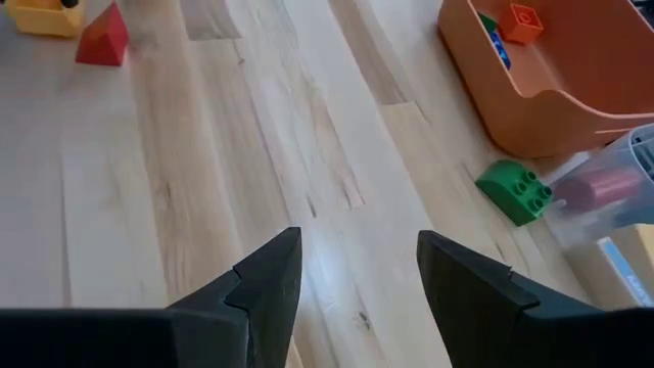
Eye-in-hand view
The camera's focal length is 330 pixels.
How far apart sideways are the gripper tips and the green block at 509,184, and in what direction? Right: 12.5 centimetres.
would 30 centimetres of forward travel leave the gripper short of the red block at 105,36 No.
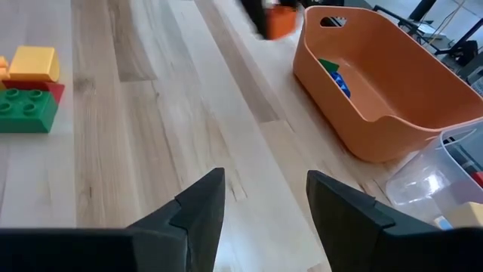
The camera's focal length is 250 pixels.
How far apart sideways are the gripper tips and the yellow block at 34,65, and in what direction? Left: 20.5 centimetres.
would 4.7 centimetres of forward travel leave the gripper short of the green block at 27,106 Yes.
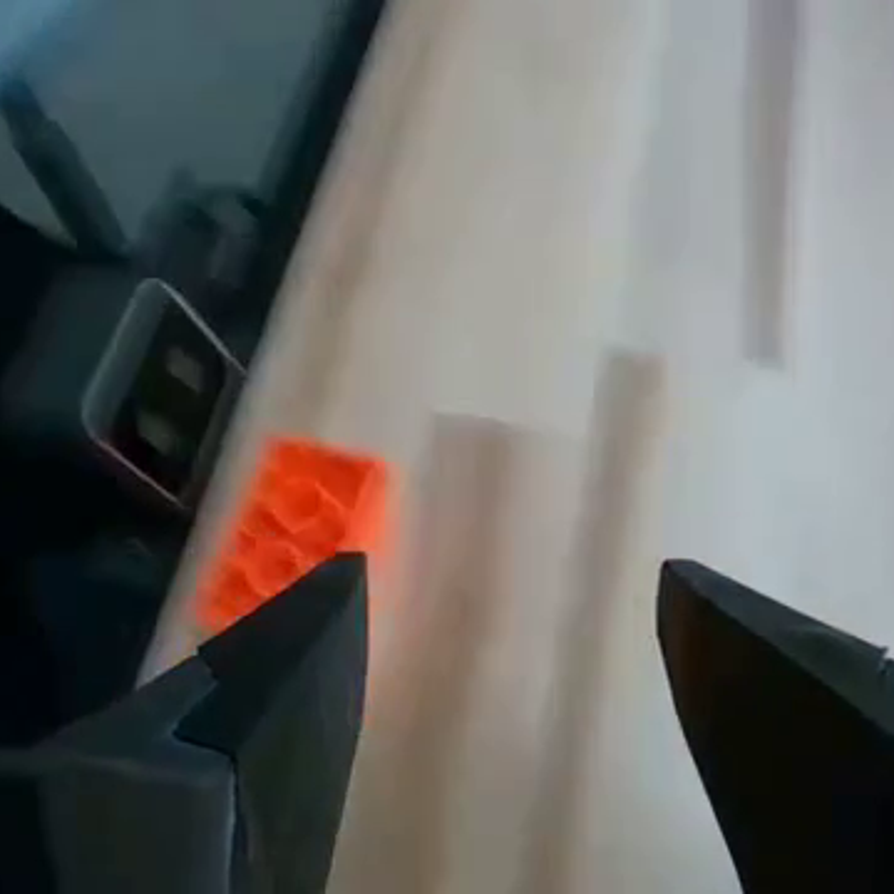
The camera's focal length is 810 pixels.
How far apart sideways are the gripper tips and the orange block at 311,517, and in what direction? Left: 4.0 centimetres.
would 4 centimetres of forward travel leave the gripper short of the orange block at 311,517 Yes.
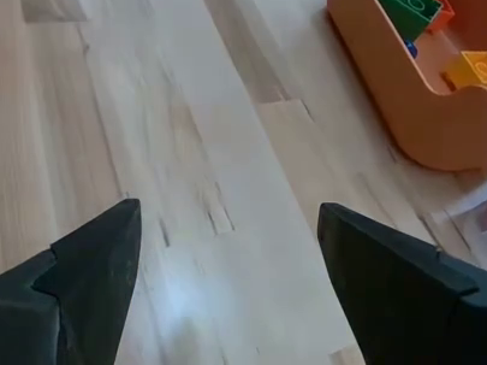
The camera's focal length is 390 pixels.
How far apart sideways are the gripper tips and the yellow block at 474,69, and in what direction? Right: 20.2 centimetres.
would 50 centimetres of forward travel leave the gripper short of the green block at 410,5 No.
